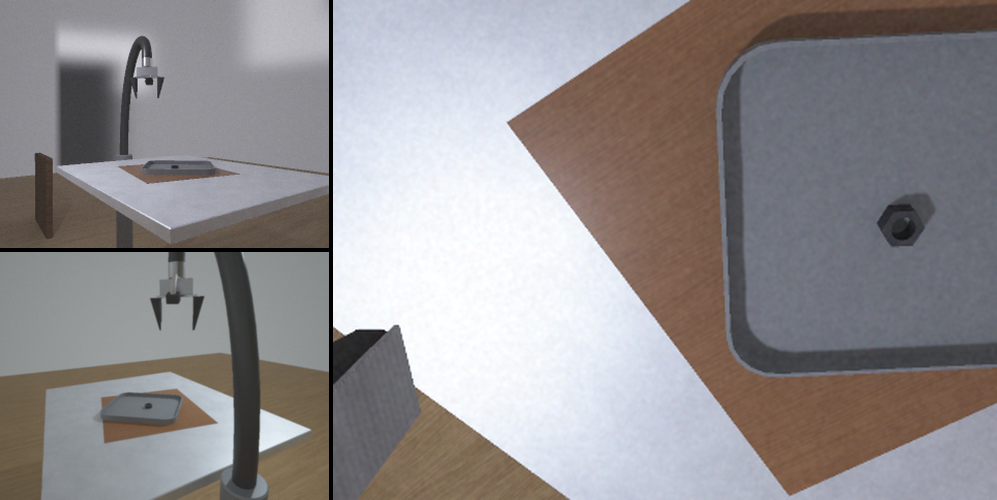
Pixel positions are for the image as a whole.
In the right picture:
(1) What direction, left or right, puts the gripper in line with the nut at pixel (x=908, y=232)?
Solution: right
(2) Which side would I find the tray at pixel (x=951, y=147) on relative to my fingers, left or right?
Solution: right
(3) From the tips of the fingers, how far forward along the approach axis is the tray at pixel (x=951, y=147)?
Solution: roughly 11.8 inches
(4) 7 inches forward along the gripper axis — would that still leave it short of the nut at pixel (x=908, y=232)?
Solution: yes
